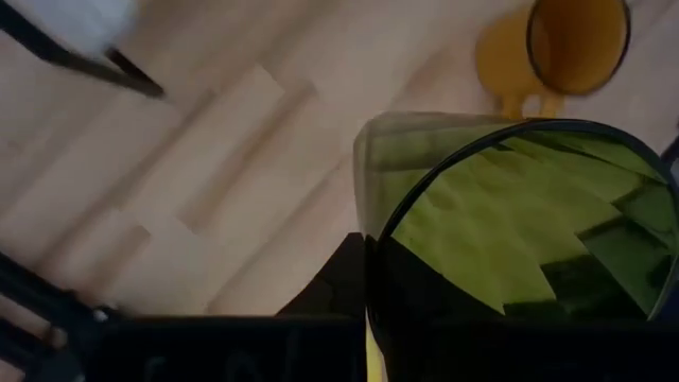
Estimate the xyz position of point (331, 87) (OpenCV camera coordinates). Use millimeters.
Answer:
(-11, -116, 372)

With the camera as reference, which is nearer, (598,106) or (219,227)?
(219,227)

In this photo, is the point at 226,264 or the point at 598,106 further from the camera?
the point at 598,106

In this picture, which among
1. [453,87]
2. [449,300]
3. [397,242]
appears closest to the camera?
[449,300]

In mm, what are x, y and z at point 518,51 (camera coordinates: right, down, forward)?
(168, -137, 325)

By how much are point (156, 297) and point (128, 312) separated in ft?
0.105

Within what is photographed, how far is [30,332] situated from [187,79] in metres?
0.296

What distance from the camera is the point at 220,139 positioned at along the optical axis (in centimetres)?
35.7

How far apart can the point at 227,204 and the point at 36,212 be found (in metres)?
0.179

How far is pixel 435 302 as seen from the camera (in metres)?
0.064

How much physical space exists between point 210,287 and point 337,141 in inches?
8.45

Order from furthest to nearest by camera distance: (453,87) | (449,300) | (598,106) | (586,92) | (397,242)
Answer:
(598,106), (453,87), (586,92), (397,242), (449,300)

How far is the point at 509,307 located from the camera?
13.2cm

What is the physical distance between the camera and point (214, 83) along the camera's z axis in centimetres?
34.7

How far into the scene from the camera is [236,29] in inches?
13.48

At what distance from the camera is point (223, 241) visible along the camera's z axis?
37.5 cm

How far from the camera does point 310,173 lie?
0.382 meters

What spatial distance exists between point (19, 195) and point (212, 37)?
240 mm

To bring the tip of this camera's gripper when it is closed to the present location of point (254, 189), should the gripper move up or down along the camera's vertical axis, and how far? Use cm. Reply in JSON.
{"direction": "up", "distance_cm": 2.5}

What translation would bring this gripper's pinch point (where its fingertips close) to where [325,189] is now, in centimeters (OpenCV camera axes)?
(-2.9, -2.5, 27.9)

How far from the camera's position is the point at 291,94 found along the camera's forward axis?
36.4 cm

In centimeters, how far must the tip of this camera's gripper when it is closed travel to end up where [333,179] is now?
28.2

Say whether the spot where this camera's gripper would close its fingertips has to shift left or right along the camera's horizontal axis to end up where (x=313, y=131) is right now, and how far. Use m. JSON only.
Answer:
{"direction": "left", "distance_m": 0.041}

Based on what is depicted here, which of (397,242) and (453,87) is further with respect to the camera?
(453,87)

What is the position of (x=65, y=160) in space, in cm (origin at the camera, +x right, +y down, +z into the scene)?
(-26.9, -3.3, 33.0)

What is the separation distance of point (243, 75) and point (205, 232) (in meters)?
0.170

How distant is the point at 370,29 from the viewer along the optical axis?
0.370 meters
